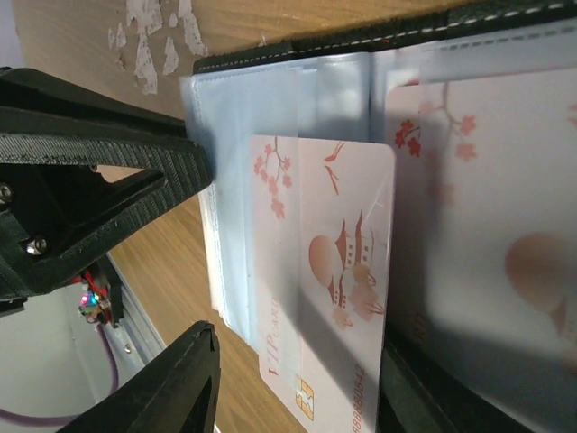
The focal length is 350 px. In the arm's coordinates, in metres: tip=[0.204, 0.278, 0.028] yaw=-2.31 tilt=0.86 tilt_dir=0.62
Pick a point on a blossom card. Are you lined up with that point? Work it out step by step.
Blossom card: at (325, 271)
Spot straight below the gripper: (303, 332)
Error right in the picture ~ 0.008 m
Error up in the picture ~ 0.022 m
Picture right, in the arm's axes = (cos(yaw), sin(yaw)) = (cos(-2.31), sin(-2.31)) = (-0.674, -0.739)
Picture up, in the arm's axes = (-sin(yaw), cos(yaw)) = (0.739, -0.674)
Move = error right * picture right + error up * picture up = 0.008 * (-0.674, -0.739) + 0.022 * (0.739, -0.674) = (0.011, -0.021) m
New position = tip + move = (0.204, 0.278) + (0.011, -0.021) = (0.215, 0.257) m
Length of the move = sqrt(0.011**2 + (-0.021)**2) = 0.024 m
Lined up (within 0.02 m)? 0.024 >= 0.02, so no
